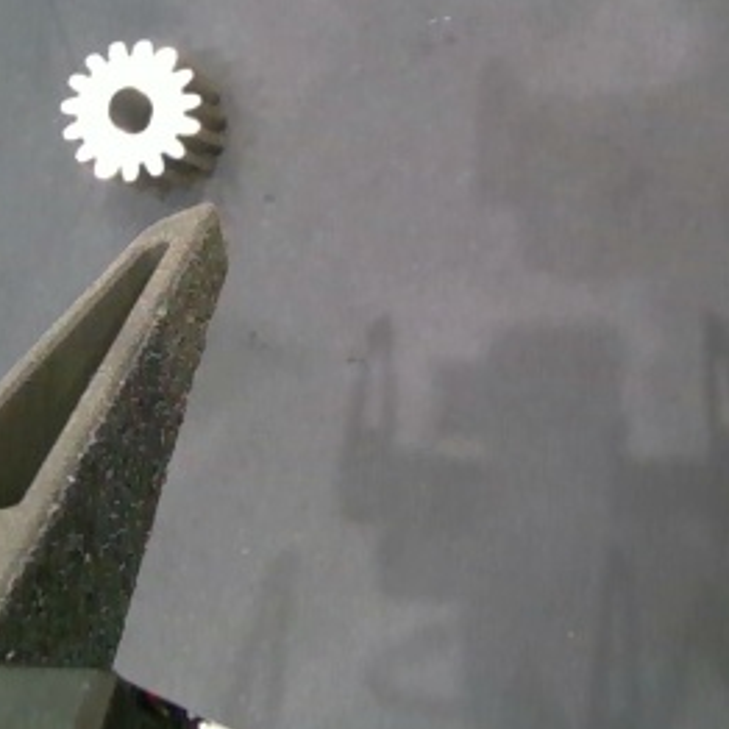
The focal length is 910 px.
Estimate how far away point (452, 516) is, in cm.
28.3
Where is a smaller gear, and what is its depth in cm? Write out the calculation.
Location: (146, 121)
Opposite edges: (74, 119), (211, 100)
Span in the image = sqrt((211 - 74)^2 + (119 - 100)^2) = 138 px
True span: about 4.1 cm
Distance = focal length * true span / span in the image = 910 * 4.1 / 138 = 27.0 cm
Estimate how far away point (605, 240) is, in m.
0.285
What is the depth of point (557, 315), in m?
0.285
